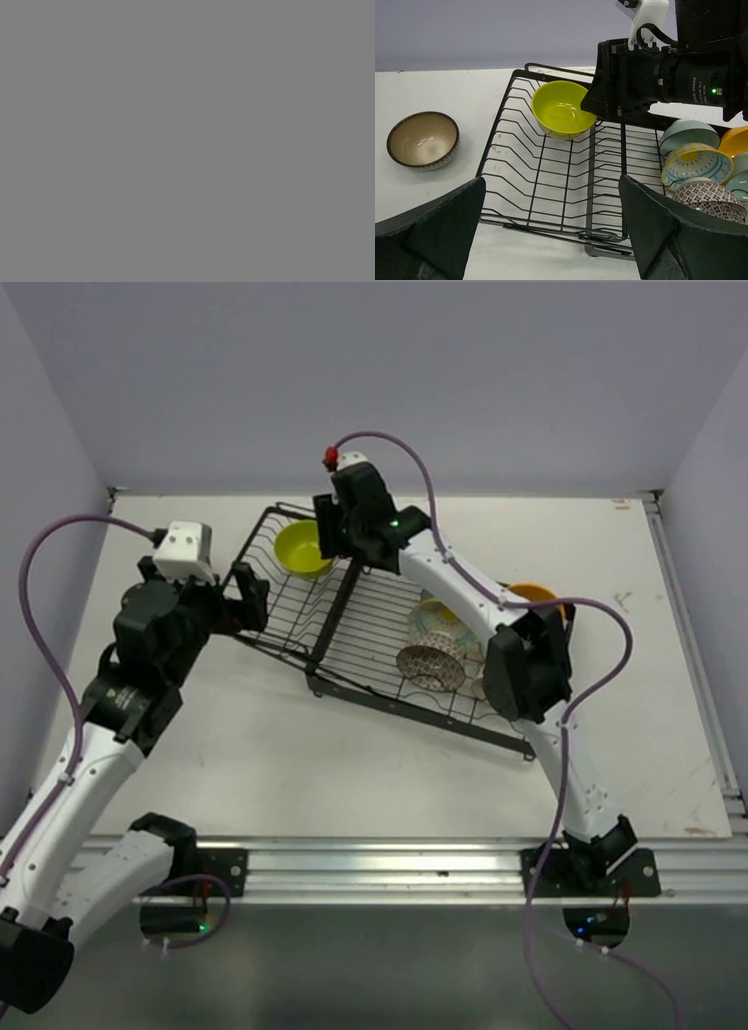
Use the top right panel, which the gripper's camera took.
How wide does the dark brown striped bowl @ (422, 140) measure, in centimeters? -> 11.5 cm
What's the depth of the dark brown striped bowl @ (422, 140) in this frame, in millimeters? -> 424 mm
